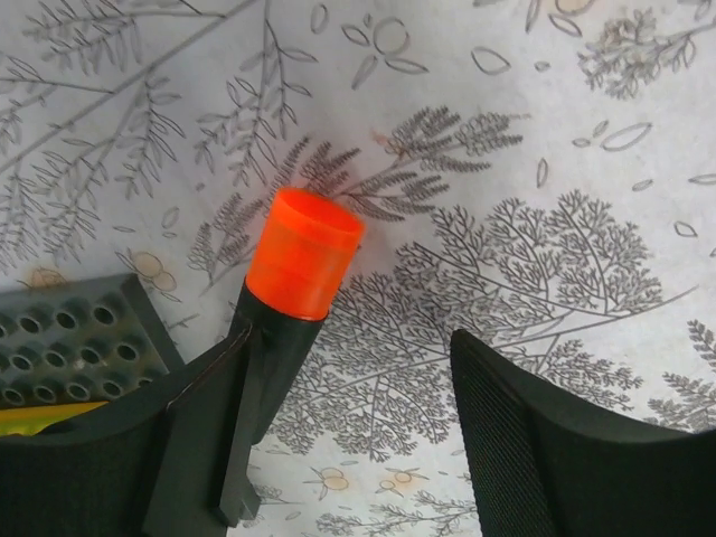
Along the viewing direction, how far away is the surface at column 666, row 383? [mm] Just the number. 153
Say which is more distant from the camera: the surface at column 596, row 344 or the surface at column 231, row 370. surface at column 596, row 344
For this photo, is the surface at column 396, row 138 or the surface at column 563, row 358 closer to the camera? surface at column 396, row 138
Would you say the surface at column 570, row 109 sits under 200 millimetres away from the camera? yes
In this picture, how far from the camera is the surface at column 150, row 341? [mm] Just the number. 168
Give me the direct distance from the surface at column 563, row 358 to the surface at column 570, row 109. [mm] Just the number. 79
